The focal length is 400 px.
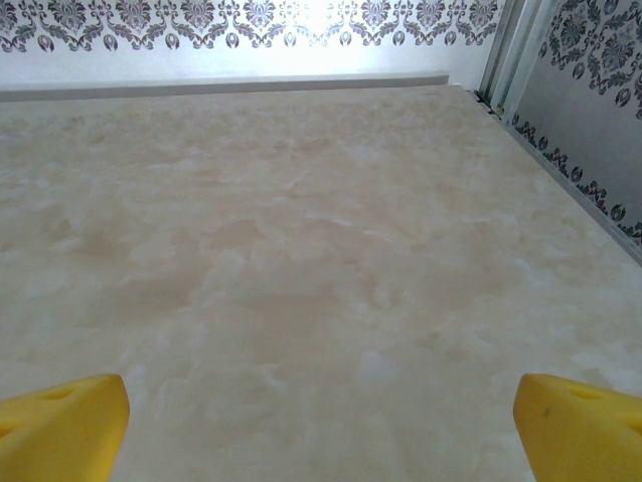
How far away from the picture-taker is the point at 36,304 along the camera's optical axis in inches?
8.36

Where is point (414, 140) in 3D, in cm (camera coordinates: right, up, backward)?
(8.3, 9.0, -35.5)

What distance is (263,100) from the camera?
40.3 cm

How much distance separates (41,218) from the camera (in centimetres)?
26.2

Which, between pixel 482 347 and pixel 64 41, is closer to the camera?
pixel 482 347

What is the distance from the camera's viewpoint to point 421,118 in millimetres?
388

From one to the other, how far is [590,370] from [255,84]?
0.399 m

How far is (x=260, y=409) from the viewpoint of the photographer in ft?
0.577

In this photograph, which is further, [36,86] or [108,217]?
[36,86]

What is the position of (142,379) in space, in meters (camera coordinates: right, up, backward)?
(-0.084, -0.065, -0.183)

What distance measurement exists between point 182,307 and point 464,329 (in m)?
0.152

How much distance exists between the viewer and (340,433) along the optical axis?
0.169 m

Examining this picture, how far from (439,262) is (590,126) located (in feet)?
0.803

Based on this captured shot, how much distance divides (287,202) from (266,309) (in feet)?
0.307

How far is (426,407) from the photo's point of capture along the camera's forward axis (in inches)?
7.05

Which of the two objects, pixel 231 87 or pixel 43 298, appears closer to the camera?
pixel 43 298

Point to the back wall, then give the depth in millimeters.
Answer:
[251, 40], 410 millimeters

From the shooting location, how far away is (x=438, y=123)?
38.1cm
